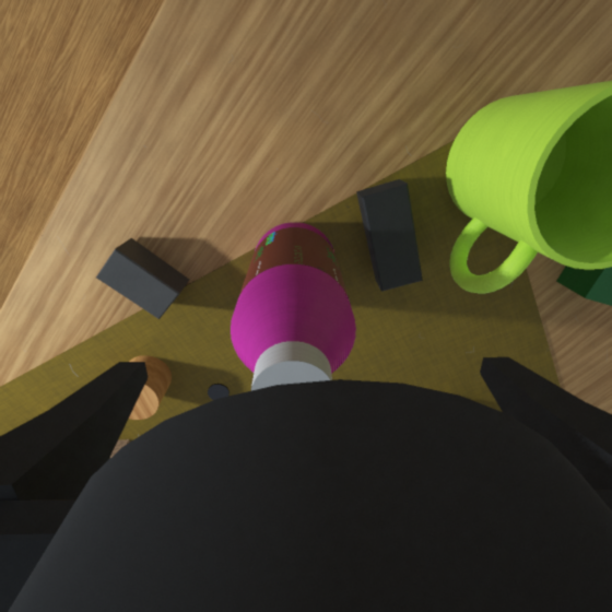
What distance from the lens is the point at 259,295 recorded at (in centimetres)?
15.8

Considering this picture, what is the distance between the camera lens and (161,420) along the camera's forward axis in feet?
1.064

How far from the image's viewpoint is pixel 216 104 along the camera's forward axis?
222mm

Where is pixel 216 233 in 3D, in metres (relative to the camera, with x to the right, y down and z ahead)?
(-0.062, -0.050, 0.255)

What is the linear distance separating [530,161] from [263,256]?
129 mm

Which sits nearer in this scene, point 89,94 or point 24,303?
point 24,303

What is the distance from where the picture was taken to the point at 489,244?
26.1 cm

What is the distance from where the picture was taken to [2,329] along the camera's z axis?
284 mm

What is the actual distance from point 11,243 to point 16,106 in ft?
1.016

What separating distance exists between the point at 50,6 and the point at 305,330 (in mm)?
929

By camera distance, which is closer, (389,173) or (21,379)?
(389,173)

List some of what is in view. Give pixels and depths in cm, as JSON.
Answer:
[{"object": "mug", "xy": [510, 172], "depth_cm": 16.7}, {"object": "coin", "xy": [218, 391], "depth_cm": 31.0}, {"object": "cylinder", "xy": [152, 387], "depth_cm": 27.1}, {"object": "bottle", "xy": [293, 309], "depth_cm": 15.0}, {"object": "block", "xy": [390, 234], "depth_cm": 23.3}]

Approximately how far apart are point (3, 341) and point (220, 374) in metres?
0.169

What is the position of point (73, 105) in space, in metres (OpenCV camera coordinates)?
(-0.482, -0.417, 0.765)

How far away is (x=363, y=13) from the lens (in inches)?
8.04

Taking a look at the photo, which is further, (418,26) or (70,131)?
(70,131)

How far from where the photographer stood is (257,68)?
21.4 cm

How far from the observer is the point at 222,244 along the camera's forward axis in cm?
25.9
